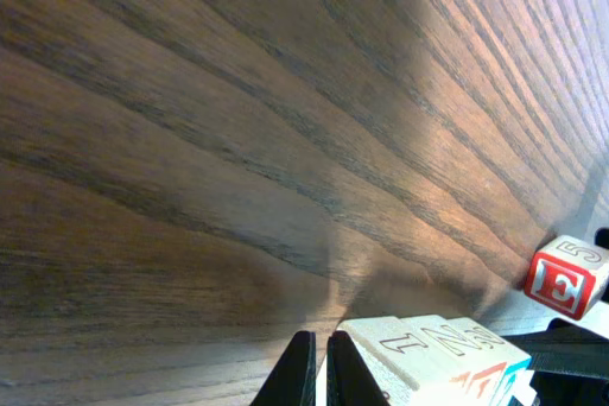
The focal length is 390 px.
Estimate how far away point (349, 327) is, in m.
0.12
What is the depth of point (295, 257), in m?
0.10
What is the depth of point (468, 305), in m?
0.18
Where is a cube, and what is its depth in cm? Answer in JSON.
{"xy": [572, 266], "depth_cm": 19.6}
